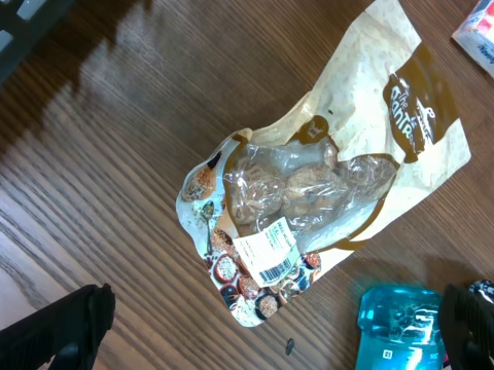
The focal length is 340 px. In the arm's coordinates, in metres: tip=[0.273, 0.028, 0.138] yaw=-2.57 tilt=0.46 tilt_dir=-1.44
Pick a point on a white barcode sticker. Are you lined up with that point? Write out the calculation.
White barcode sticker: at (267, 250)
Where the gripper would land: (233, 230)
Offset right in the picture ≈ 0.023 m
Offset up in the picture ≈ -0.014 m
Picture right, in the arm's axes = (cos(yaw), sin(yaw)) = (cos(-2.57), sin(-2.57)) = (-0.841, -0.541)
Picture up, in the arm's axes = (-sin(yaw), cos(yaw)) = (0.541, -0.841)
Move = offset right × picture right + offset up × picture up = 0.023 × (-0.841, -0.541) + (-0.014) × (0.541, -0.841) = (-0.027, -0.001) m
Target = tip + move = (0.273, 0.028) + (-0.027, -0.001) = (0.246, 0.027) m
Distance to move = √((-0.027)² + (-0.001)²) = 0.027 m
Lined up (within 0.02 m)? 0.027 ≥ 0.02, so no
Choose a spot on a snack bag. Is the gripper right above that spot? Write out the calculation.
Snack bag: at (308, 181)
Where the gripper would land: (233, 230)
Offset right in the picture ≈ 0.048 m
Offset up in the picture ≈ 0.032 m
Picture right, in the arm's axes = (cos(yaw), sin(yaw)) = (cos(-2.57), sin(-2.57)) = (-0.841, -0.541)
Picture up, in the arm's axes = (-sin(yaw), cos(yaw)) = (0.541, -0.841)
Move = offset right × picture right + offset up × picture up = 0.048 × (-0.841, -0.541) + 0.032 × (0.541, -0.841) = (-0.023, -0.053) m
Target = tip + move = (0.273, 0.028) + (-0.023, -0.053) = (0.250, -0.025) m
Distance to move = √((-0.023)² + (-0.053)²) = 0.058 m
Lined up (within 0.02 m)? 0.058 ≥ 0.02, so no
